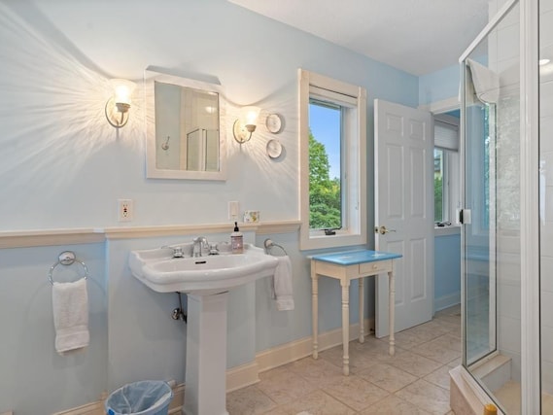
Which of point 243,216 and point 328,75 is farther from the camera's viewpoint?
point 328,75

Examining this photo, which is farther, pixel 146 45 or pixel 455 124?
pixel 455 124

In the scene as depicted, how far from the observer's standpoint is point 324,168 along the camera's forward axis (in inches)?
116

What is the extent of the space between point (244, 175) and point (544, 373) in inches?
80.7

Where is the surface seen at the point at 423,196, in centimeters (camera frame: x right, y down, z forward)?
(149, -11, 336)

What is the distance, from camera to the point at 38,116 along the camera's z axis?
66.1 inches

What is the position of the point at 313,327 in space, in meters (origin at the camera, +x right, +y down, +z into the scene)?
(0.29, 0.93, 2.62)

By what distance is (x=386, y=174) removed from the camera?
304 cm

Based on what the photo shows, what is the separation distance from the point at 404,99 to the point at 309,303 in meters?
2.31

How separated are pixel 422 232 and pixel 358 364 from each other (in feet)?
4.97

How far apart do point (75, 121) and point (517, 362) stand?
2521 mm

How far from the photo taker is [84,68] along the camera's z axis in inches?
70.5

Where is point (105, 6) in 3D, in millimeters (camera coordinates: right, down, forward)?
(-917, -1080, 1837)

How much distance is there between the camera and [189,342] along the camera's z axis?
6.06ft

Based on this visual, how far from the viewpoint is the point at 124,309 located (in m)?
1.84

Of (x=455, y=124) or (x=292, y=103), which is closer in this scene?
(x=292, y=103)

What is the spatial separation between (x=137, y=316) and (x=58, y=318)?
0.38 m

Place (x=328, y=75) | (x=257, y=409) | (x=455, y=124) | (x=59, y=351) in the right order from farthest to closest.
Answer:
1. (x=455, y=124)
2. (x=328, y=75)
3. (x=257, y=409)
4. (x=59, y=351)

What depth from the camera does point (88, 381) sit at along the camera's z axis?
1.79 m

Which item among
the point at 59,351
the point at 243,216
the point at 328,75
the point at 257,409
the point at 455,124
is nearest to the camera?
the point at 59,351

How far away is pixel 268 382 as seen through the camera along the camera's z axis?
2262 mm

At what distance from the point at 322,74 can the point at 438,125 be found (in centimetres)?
201

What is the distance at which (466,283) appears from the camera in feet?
7.22
